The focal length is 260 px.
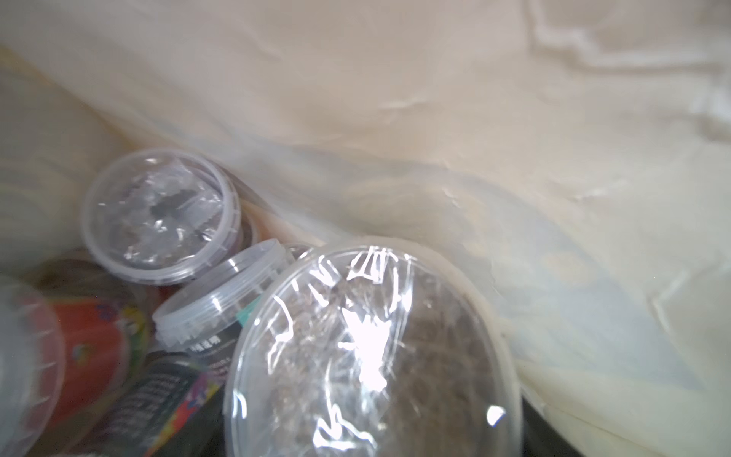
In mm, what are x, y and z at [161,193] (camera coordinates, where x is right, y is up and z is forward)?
(-106, 17, 134)

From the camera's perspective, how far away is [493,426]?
0.226 feet

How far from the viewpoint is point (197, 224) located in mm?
134

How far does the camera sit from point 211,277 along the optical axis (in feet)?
0.417

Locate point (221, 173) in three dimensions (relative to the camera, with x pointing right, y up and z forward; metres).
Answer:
(-0.074, 0.026, 0.134)

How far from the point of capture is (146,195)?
13.3 cm

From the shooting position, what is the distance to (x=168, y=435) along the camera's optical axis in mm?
100

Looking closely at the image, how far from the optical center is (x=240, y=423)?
6.7 centimetres

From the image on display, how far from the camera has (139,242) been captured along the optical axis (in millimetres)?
128

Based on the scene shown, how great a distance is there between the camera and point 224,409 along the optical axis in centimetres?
7.0

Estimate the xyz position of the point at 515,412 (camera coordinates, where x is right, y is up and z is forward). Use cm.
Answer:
(4.1, -4.6, 6.8)

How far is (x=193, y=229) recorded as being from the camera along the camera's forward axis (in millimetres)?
133
